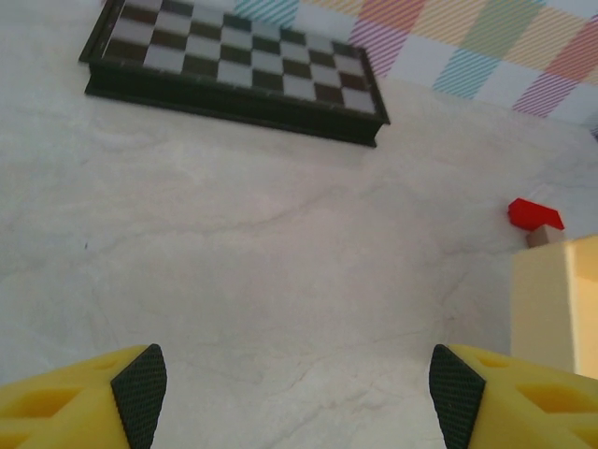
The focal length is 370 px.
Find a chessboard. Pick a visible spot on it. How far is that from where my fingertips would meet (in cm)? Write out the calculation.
Where the fingertips would meet: at (296, 364), depth ≈ 9.3 cm
Chessboard: at (196, 58), depth ≈ 42.7 cm
Forward = object depth - fingertip depth = 42.7 - 9.3 = 33.4 cm
Right of the fingertips ≈ -11.4 cm
Down from the fingertips ≈ -23.1 cm
Straight-line distance = sqrt(forward^2 + right^2 + down^2) = sqrt(33.4^2 + (-11.4)^2 + (-23.1)^2) = 42.2 cm
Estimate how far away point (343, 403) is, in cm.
29.0
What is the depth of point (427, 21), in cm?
54.2
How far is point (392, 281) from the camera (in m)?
0.37
